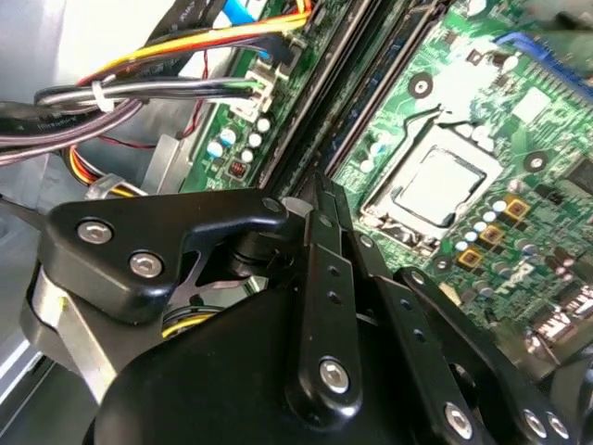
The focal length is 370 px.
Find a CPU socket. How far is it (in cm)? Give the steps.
Pixel: (439, 173)
Opposite edges: (384, 233), (463, 136)
Size in pixels = √((463 - 384)² + (233 - 136)²) = 125 px
Actual size ≈ 6.5 cm
Depth = focal length × actual size / size in pixels = 370 × 6.5 / 125 = 19.2 cm
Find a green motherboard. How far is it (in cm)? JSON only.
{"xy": [466, 175], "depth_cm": 18.8}
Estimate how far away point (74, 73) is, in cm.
19.3
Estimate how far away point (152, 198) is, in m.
0.093
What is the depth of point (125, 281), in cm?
6.8
